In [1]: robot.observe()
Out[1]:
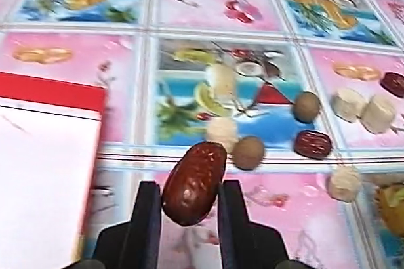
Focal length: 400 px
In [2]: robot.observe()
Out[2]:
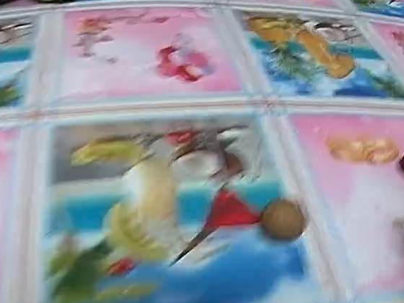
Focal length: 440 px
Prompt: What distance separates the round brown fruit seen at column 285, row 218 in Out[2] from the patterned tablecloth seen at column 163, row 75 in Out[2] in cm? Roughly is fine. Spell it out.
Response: fourteen centimetres

